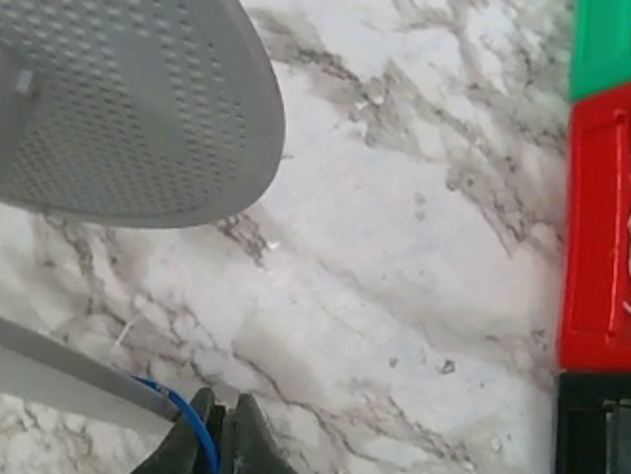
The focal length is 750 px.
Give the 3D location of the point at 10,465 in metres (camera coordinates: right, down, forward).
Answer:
(-0.156, 0.116, 0.365)

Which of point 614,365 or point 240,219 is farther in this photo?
point 240,219

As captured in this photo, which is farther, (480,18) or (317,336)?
(480,18)

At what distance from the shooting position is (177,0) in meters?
0.130

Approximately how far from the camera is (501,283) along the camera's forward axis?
366 mm

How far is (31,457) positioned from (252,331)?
131 mm

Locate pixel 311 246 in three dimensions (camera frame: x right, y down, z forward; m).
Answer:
(-0.002, 0.005, 0.379)

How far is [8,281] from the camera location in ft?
1.280

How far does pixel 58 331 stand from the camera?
0.381m

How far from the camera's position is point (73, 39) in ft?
0.474

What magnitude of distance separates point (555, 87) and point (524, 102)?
0.65 inches

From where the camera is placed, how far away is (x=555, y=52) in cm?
39.3

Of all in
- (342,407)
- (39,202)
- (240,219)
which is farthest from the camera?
(240,219)

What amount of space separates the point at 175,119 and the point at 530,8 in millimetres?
287

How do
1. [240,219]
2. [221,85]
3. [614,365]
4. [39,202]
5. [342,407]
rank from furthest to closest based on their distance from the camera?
1. [240,219]
2. [342,407]
3. [614,365]
4. [39,202]
5. [221,85]

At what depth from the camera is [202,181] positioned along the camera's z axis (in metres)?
0.189

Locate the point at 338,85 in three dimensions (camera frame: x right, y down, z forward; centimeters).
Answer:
(1.1, -7.7, 40.0)

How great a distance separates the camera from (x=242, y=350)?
37.0cm

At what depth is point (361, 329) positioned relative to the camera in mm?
367

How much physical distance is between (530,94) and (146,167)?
255 mm

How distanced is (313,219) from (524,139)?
110 millimetres

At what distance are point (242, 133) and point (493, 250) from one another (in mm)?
231

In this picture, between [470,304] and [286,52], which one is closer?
[470,304]
